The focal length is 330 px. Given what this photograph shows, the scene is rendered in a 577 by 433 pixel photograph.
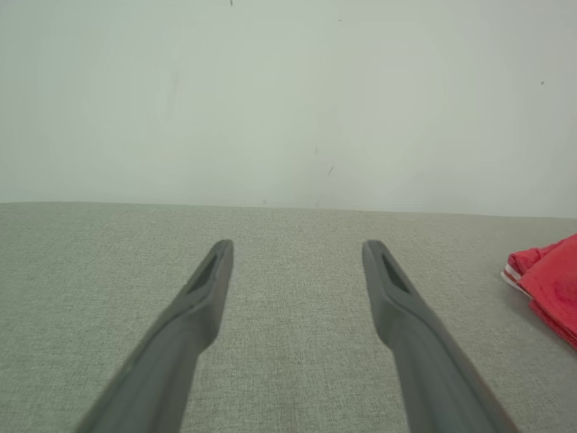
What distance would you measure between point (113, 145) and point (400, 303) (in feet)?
1.836

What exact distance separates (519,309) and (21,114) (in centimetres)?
68.8

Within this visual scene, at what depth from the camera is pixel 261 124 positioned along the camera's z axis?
1.776 ft

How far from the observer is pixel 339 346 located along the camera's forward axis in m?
0.227

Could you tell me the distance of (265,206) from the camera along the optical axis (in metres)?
0.611

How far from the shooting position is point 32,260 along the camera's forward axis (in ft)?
0.946

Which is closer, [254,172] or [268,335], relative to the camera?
[268,335]

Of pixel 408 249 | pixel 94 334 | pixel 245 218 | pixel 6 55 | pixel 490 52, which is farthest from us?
pixel 490 52

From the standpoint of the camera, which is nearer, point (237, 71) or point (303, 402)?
point (303, 402)

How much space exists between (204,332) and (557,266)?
30.6 centimetres

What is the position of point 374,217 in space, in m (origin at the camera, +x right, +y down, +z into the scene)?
(0.115, 0.001, 0.436)

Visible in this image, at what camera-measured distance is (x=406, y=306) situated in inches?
3.03

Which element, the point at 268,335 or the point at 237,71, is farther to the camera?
the point at 237,71

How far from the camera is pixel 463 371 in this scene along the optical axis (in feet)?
0.201

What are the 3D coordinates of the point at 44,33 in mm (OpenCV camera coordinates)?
(-343, -258, 444)

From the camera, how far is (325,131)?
562 mm

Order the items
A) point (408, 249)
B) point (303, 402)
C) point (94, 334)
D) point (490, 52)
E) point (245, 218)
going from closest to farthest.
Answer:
point (303, 402)
point (94, 334)
point (408, 249)
point (245, 218)
point (490, 52)

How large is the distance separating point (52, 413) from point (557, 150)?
858mm

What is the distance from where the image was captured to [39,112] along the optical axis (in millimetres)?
488

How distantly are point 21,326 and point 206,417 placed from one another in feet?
0.500

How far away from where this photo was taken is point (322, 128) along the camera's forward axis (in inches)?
21.99

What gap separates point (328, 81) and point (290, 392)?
466 millimetres

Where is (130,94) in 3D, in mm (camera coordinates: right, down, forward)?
(-243, -187, 495)
